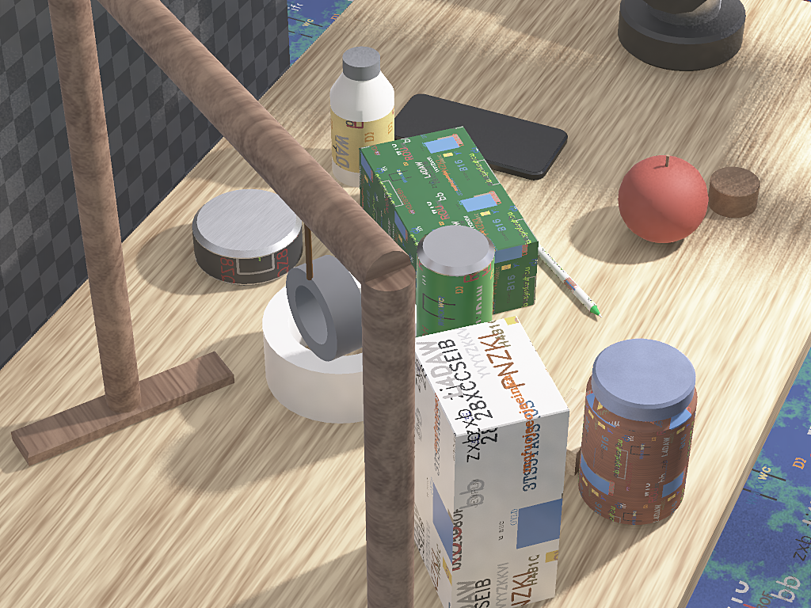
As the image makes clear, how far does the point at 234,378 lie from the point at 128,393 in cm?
8.8

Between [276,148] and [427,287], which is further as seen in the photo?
[427,287]

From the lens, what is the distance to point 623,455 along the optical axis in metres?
1.201

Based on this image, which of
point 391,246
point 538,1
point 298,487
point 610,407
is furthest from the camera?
point 538,1

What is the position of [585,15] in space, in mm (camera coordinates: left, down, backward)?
(-167, -268, -1730)

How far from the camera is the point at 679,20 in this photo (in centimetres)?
164.9

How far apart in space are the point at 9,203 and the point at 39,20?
0.166 meters

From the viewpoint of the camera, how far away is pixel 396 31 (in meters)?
1.709

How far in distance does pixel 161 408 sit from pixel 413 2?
0.582m

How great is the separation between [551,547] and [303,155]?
38.4 centimetres

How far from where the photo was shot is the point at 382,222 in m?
1.449

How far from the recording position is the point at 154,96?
6.035ft

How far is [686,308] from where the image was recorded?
4.644 feet

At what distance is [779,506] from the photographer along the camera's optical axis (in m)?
2.129

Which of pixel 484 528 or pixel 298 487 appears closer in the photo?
pixel 484 528

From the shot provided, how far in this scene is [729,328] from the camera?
139.8 cm

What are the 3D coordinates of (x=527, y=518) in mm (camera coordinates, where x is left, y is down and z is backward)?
(-75, 132, -1141)
